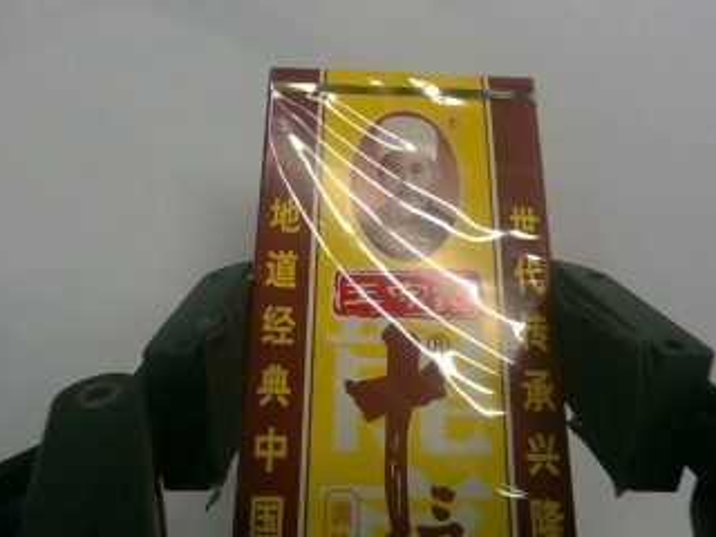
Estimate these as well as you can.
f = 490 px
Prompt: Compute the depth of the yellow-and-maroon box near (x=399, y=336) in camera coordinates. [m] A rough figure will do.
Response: 0.09 metres

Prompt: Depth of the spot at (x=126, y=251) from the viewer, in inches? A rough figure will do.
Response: 6 inches

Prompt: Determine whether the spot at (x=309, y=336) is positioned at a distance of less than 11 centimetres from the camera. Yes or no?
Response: Yes

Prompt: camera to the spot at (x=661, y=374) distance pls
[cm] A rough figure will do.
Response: 7 centimetres

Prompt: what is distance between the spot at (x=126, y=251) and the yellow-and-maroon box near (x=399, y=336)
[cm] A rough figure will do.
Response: 11 centimetres

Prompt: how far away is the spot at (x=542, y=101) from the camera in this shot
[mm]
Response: 190 millimetres

